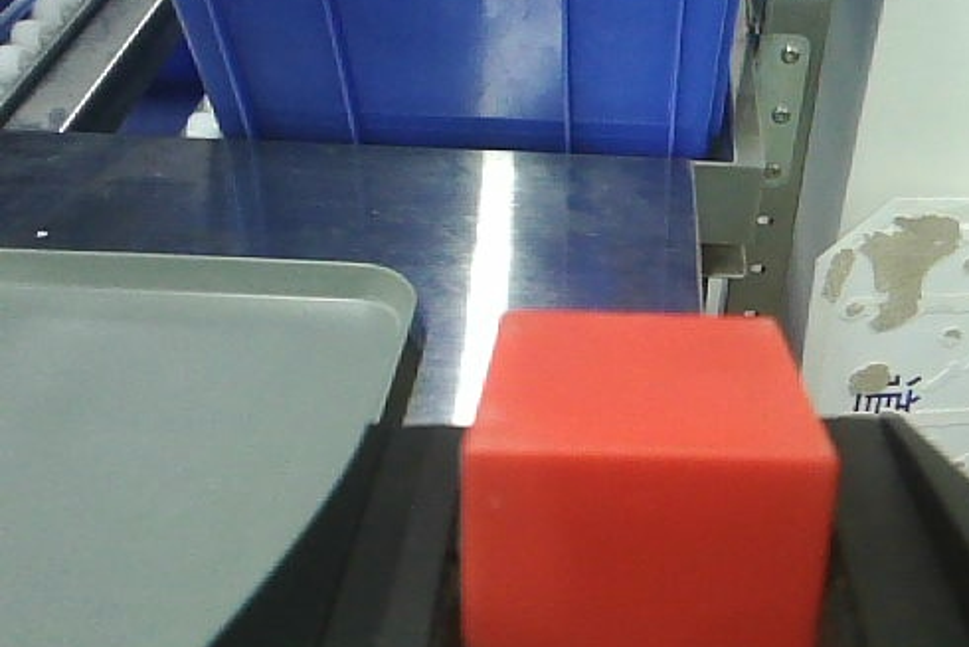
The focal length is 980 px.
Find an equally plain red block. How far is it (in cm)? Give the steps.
Location: (643, 531)
Opposite edges: (461, 519), (831, 519)
Apparent span = 831 - 461 = 370 px
Actual span: about 3.1 cm
Distance from the camera = focal length * actual span / apparent span = 980 * 3.1 / 370 = 8.2 cm
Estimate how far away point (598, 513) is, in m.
0.08
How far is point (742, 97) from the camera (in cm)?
68.6
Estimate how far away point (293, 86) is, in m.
0.59
